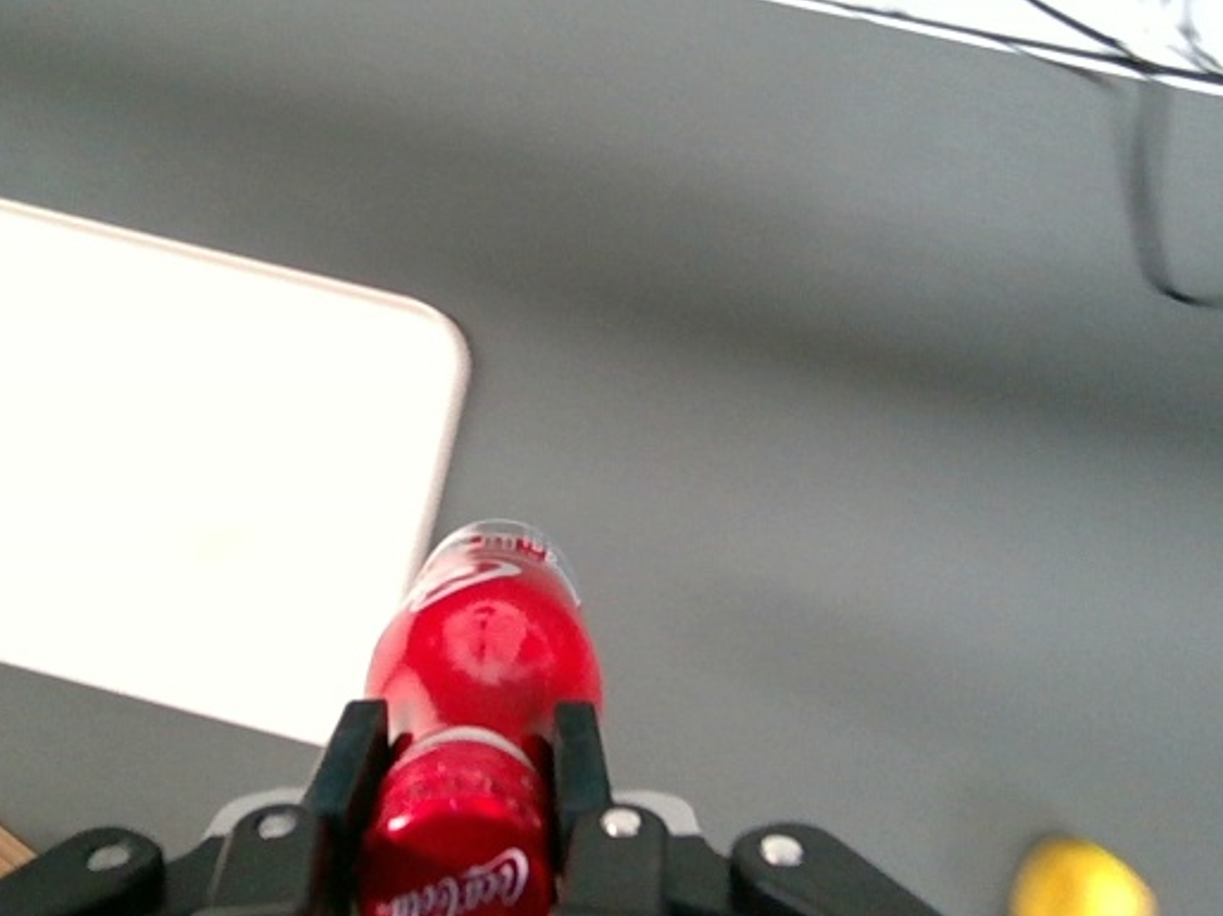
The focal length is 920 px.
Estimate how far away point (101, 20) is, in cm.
52.0
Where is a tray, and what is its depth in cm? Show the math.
Position in the image: (103, 450)
Edges: (53, 675), (160, 238)
Apparent size = √((160 - 53)² + (675 - 238)²) = 450 px
Physical size ≈ 26.6 cm
Depth = focal length · physical size / apparent size = 920 · 26.6 / 450 = 54.4 cm
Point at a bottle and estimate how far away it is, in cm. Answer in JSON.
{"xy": [481, 653], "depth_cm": 15.9}
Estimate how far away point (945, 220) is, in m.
0.518
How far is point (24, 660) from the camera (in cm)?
54.1
